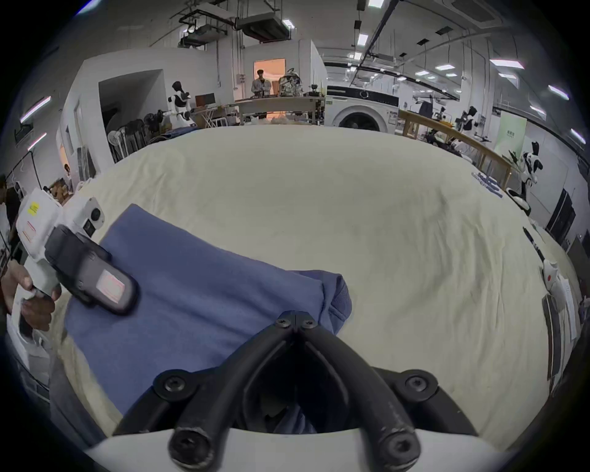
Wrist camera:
- Please report the distance between the lens and pixel (206, 101). Give it in inches. Round it.
= 148
- Please report the distance between the lens and pixel (275, 246). Give it in inches. Round it.
= 7
- Please report the distance between the lens and pixel (397, 147). Give it in inches. Round it.
= 20
- Please report the distance between the lens and pixel (414, 363). Give it in inches. Round it.
= 4
- Please report the distance between the lens and pixel (323, 247). Give it in inches. Round it.
= 7
- Please report the distance between the lens and pixel (273, 259). Give it in inches. Round it.
= 6
- Depth of pixel (399, 224) from the viewer? Give it in inches. Round it.
= 8
